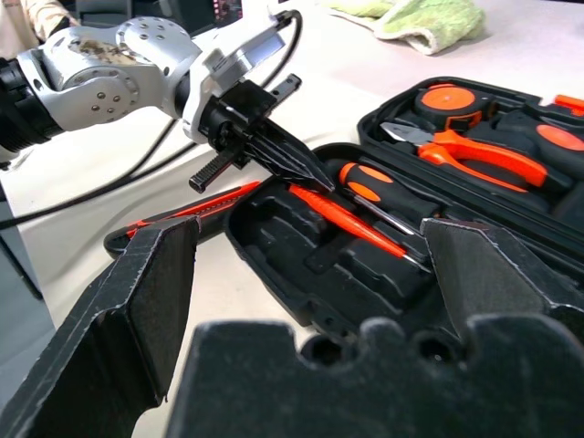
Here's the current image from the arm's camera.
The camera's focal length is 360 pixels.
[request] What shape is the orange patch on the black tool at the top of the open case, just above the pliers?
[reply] It is rounded, roughly an oval.
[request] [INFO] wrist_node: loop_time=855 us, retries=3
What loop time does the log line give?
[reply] 855 us
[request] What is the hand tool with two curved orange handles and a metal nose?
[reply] It is a pair of pliers.
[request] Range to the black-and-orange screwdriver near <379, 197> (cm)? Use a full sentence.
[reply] Seen from the camera, the black-and-orange screwdriver near <379, 197> lies at a depth of 26.0 centimeters.
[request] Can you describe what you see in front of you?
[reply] A silver and black robot arm is reaching its gripper into an open black tool case on a pale table, with orange and black hand tools in the case, a greenish cloth behind it, and your own black gripper fingers in the foreground.
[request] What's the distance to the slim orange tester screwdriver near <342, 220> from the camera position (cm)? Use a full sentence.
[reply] From the lens, the slim orange tester screwdriver near <342, 220> is about 25.1 centimeters away.
